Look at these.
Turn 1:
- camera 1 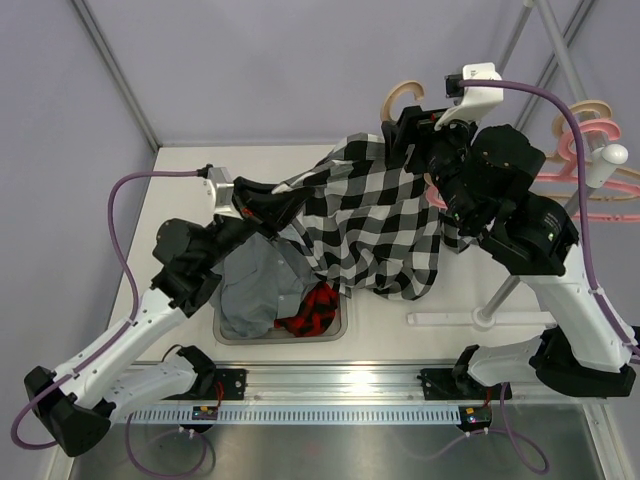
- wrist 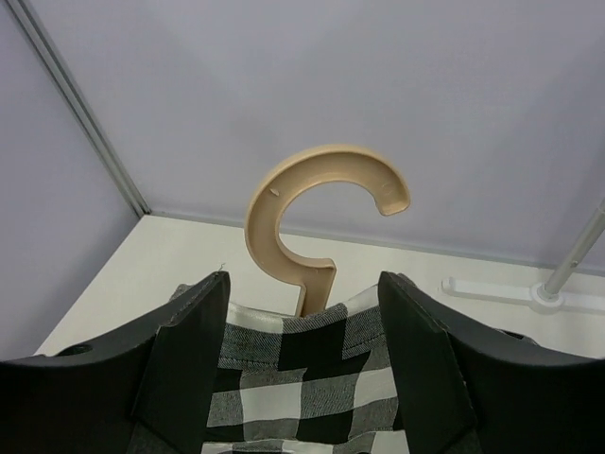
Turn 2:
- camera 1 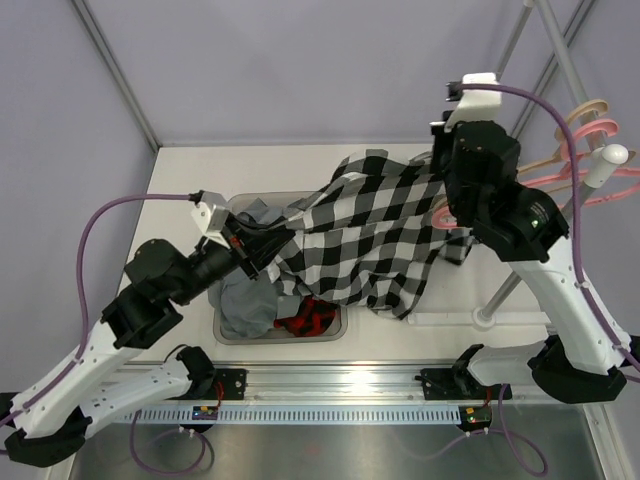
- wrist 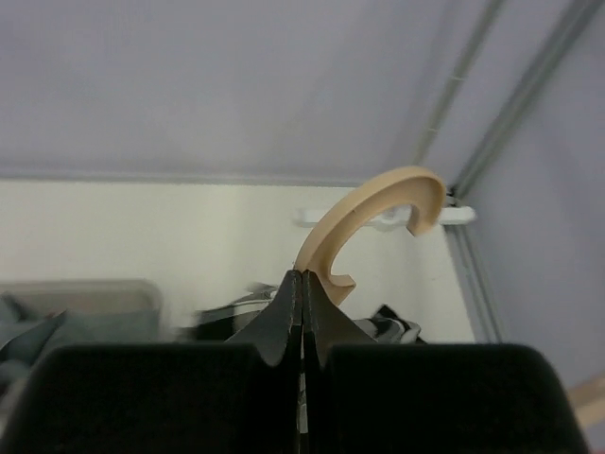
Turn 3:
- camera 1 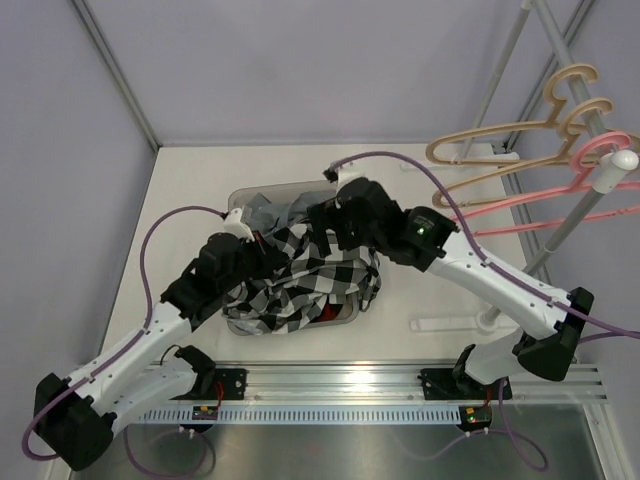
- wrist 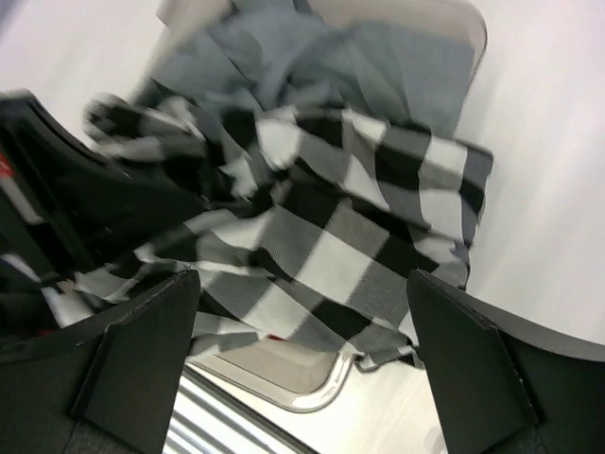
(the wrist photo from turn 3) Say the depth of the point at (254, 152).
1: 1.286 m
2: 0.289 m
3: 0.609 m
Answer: 2
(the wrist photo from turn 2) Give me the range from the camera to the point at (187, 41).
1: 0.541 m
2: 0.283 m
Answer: 1
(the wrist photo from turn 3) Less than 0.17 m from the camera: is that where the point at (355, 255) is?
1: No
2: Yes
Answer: 1
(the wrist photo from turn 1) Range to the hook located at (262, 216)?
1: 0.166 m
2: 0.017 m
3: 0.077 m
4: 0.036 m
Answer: 1
